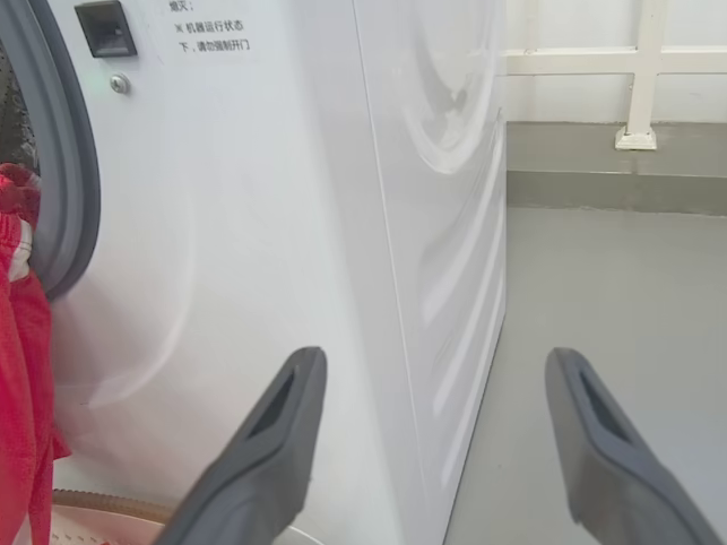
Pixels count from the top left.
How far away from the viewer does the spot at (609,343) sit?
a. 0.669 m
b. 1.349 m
a. 0.669 m
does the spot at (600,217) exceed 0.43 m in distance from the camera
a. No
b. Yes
b. Yes
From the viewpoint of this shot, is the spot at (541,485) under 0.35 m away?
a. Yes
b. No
b. No
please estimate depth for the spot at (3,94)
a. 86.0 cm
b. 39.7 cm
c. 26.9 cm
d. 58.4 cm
d. 58.4 cm
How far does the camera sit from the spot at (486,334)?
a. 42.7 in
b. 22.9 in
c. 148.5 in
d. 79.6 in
b. 22.9 in
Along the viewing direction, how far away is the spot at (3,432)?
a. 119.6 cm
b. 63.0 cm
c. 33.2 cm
c. 33.2 cm
